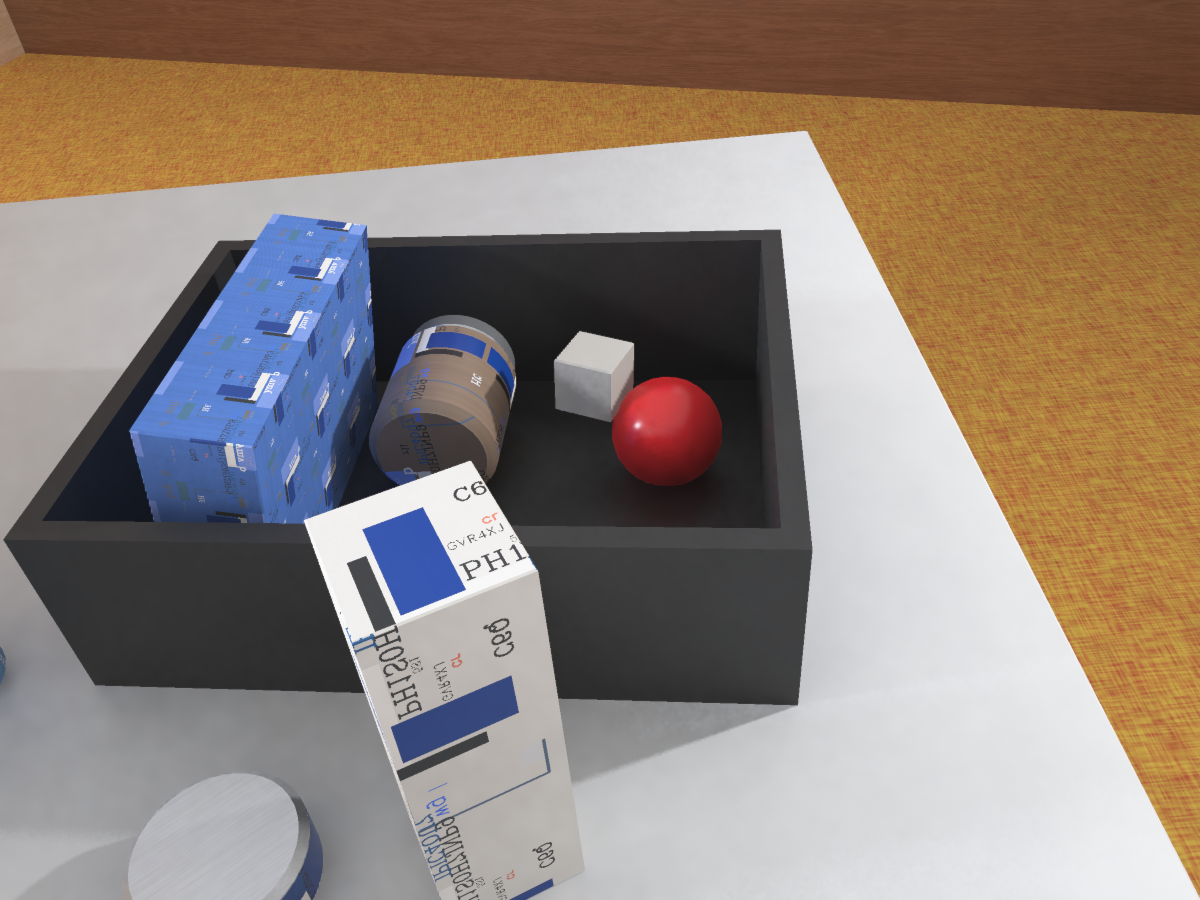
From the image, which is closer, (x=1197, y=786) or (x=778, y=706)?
(x=778, y=706)

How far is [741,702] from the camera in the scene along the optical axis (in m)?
0.557

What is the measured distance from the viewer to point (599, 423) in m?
0.743

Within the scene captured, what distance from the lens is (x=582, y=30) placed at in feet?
11.274

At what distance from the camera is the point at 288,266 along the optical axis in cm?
63.1

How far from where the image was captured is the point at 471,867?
1.464 feet

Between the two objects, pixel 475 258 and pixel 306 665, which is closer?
pixel 306 665

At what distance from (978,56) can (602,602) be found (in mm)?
3110

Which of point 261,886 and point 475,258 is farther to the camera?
point 475,258

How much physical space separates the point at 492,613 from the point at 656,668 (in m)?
0.205

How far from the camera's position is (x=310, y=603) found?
533 mm

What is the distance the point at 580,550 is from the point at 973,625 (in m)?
0.247

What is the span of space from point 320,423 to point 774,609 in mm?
296

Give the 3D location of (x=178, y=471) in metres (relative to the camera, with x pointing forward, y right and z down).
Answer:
(0.524, -0.213, 0.011)

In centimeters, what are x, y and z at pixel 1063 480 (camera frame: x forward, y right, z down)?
(191.9, 85.9, 5.7)

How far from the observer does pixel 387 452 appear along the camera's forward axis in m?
0.664

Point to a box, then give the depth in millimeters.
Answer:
(268, 385), 545 millimeters

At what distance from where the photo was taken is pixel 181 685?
0.590 meters
